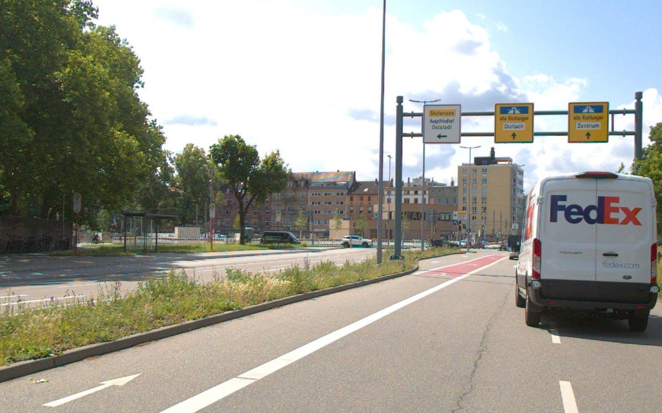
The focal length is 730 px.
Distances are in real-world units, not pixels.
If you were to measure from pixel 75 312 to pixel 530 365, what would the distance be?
625 cm

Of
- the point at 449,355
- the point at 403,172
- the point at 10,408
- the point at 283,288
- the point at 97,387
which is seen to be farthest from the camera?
the point at 403,172

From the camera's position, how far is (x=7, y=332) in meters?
7.99

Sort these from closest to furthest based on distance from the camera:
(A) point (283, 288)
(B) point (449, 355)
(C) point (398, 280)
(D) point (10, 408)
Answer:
(D) point (10, 408), (B) point (449, 355), (A) point (283, 288), (C) point (398, 280)

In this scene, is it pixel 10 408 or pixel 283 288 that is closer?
pixel 10 408

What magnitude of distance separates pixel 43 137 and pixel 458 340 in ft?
99.5

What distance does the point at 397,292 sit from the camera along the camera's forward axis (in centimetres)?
1839

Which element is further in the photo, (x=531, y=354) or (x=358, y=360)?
(x=531, y=354)

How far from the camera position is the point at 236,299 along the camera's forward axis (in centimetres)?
1273

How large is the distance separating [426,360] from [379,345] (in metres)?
1.14

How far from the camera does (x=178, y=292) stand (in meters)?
12.7

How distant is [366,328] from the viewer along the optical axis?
1114cm

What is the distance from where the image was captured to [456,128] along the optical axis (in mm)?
33924

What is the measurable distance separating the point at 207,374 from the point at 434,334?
4.45 metres

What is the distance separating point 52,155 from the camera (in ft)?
145

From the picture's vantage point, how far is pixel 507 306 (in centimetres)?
1575

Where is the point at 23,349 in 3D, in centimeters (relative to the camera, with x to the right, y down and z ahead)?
(-322, 143, 765)

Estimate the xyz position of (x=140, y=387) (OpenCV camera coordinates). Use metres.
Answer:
(-1.73, 1.57, 6.63)

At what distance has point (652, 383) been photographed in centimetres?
758

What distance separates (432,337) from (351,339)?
129 centimetres

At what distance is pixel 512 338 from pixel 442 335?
1.02 meters

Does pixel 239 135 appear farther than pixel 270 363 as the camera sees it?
Yes

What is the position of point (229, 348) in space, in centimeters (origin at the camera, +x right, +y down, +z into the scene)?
(-124, 165, 890)
